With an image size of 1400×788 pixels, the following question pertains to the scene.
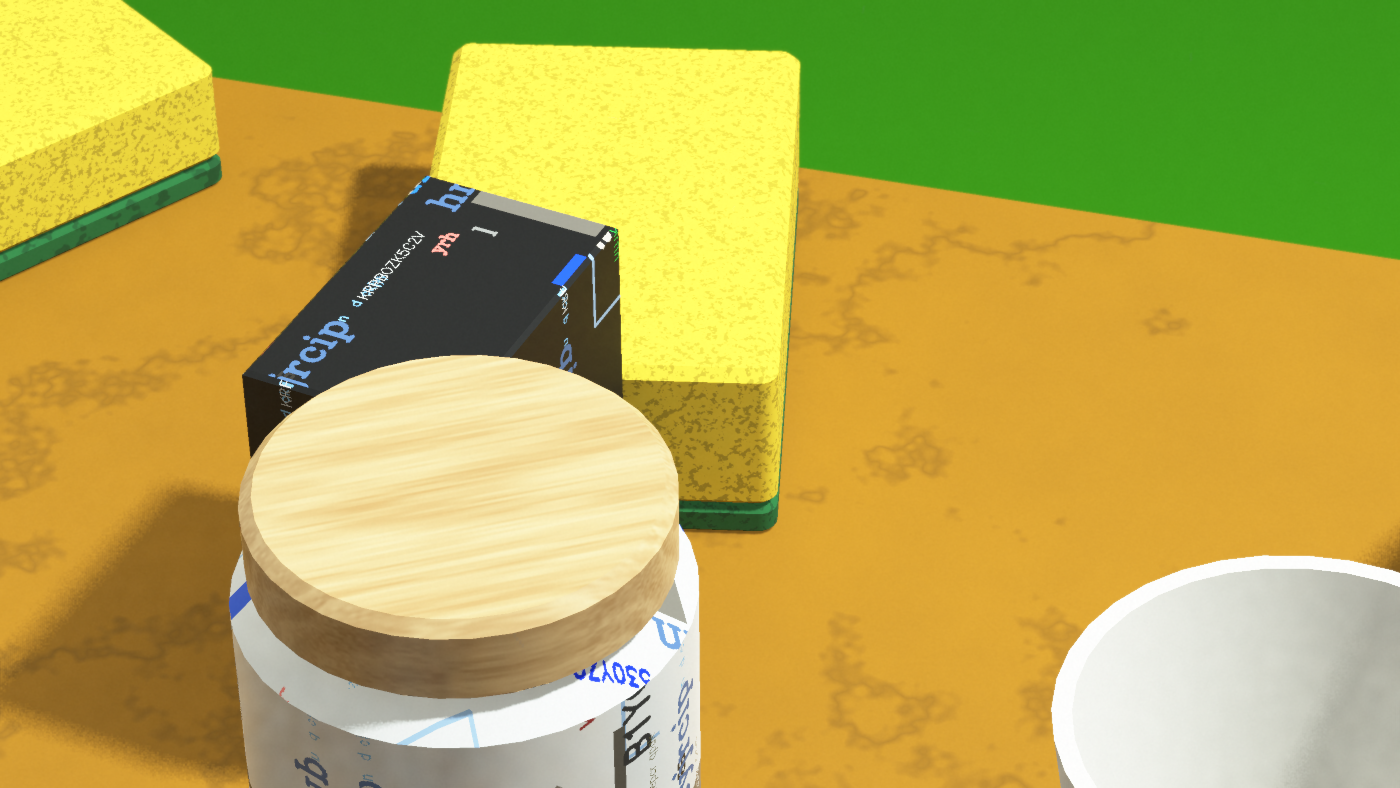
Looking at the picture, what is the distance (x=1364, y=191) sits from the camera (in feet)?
7.04

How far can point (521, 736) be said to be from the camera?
0.54 metres

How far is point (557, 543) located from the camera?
0.55 meters

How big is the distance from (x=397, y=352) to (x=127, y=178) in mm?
178

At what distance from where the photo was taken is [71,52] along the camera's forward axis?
0.79 m

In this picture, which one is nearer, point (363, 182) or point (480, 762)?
point (480, 762)

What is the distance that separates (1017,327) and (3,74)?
0.21 m

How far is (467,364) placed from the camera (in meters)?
0.58

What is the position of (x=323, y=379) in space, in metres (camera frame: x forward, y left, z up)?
(0.622, 0.061, 0.002)

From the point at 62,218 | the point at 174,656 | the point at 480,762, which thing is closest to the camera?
the point at 480,762

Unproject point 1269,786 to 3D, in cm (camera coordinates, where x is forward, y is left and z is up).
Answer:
(61.3, -9.1, -6.2)

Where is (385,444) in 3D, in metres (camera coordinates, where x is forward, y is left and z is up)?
(0.563, 0.046, -0.007)

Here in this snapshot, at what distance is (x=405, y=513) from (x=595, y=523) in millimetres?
27

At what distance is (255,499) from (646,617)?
59mm

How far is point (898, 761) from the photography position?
66.9 centimetres

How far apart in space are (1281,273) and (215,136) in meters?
0.22

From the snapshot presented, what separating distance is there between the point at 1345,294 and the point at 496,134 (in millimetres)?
173

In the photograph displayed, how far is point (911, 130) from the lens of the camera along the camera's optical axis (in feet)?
7.21

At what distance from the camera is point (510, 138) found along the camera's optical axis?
75.3cm

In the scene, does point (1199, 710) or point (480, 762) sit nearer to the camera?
point (480, 762)

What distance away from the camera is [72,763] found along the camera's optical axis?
670 millimetres

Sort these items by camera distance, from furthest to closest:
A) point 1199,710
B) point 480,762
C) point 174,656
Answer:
1. point 174,656
2. point 1199,710
3. point 480,762
